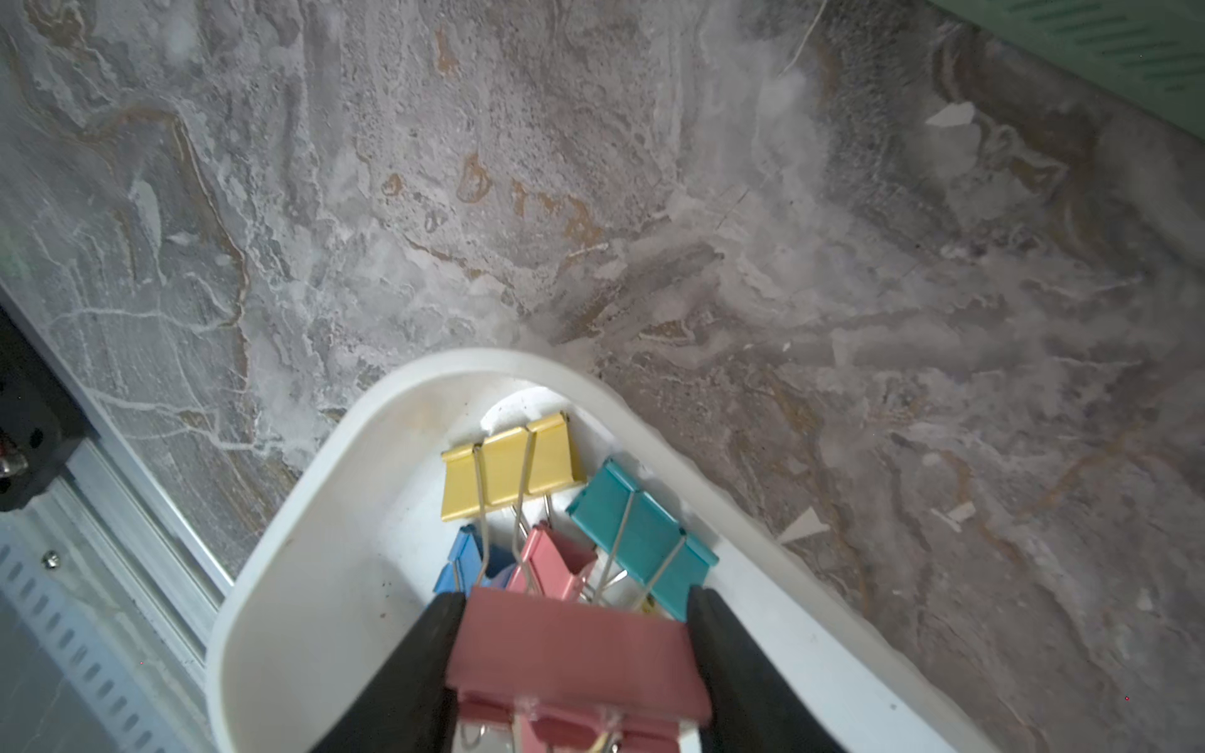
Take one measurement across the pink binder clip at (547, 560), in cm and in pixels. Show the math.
Actual size ≈ 2.6 cm
Edges: (523, 549), (586, 578)
Size in pixels = sqrt((586 - 523)^2 + (578 - 549)^2) = 69 px
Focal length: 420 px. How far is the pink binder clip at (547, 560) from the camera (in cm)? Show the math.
Distance from the camera = focal length * actual size / size in pixels = 420 * 2.6 / 69 = 15.8 cm
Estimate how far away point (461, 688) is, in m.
0.067
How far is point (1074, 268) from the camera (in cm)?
12.7
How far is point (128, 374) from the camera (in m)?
0.196
